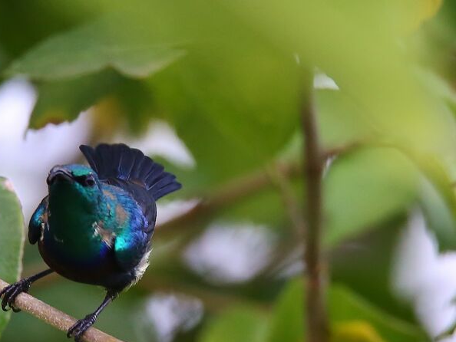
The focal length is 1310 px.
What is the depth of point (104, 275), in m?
0.385
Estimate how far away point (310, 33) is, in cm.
17.7
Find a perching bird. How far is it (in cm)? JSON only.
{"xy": [97, 223], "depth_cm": 37.8}
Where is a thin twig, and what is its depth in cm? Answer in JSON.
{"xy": [313, 277], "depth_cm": 43.3}
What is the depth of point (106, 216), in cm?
38.1
